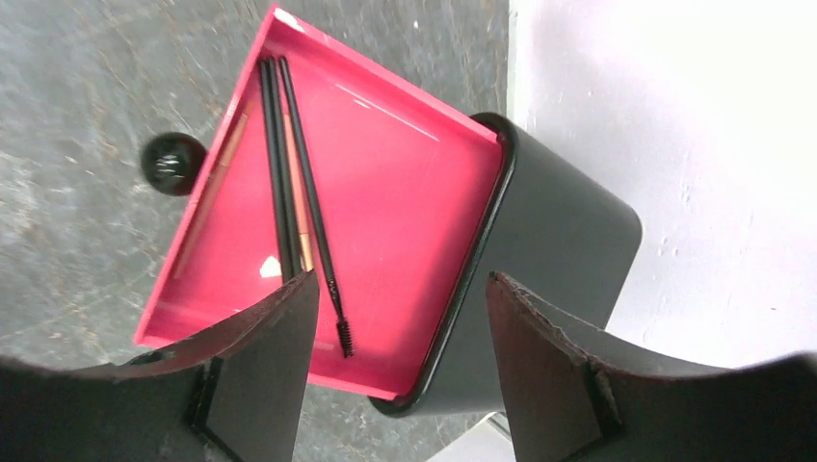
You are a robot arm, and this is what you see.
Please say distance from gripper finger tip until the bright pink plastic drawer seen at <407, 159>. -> That's about 12.3 centimetres.
